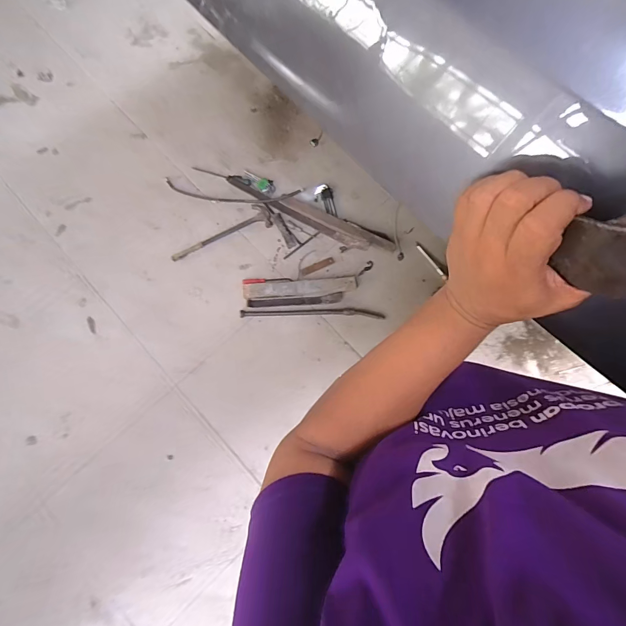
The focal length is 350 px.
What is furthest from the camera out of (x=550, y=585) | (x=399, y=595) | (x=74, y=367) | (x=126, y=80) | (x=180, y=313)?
(x=126, y=80)

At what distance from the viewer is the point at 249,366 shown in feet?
4.460

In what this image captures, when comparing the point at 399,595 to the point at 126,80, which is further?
the point at 126,80

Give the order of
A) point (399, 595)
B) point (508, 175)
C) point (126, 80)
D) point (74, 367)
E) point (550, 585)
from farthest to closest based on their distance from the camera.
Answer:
1. point (126, 80)
2. point (74, 367)
3. point (508, 175)
4. point (399, 595)
5. point (550, 585)

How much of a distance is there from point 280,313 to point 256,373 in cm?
25.7

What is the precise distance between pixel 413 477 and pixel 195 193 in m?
1.572

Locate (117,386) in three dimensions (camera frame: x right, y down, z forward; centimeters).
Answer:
(-72.3, 27.1, 127.2)

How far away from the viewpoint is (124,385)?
1.280 metres

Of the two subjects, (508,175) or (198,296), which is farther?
(198,296)

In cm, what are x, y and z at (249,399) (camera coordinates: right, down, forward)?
(-24.5, 33.3, 133.4)

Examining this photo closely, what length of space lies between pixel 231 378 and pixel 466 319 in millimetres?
1157

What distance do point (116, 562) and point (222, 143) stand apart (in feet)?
5.466

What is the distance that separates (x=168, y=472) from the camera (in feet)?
4.009

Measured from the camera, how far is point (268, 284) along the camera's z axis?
1406 mm

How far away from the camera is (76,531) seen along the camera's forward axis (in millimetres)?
1112

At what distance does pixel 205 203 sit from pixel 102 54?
0.995 metres

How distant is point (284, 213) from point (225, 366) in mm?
693

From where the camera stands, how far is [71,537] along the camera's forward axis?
110.2cm

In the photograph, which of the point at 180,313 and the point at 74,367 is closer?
the point at 74,367

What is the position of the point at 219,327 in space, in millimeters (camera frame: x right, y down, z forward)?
(-373, 57, 1381)

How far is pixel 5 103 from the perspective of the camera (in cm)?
164.7

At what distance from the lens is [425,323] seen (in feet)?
1.048

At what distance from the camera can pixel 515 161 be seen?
0.276 m
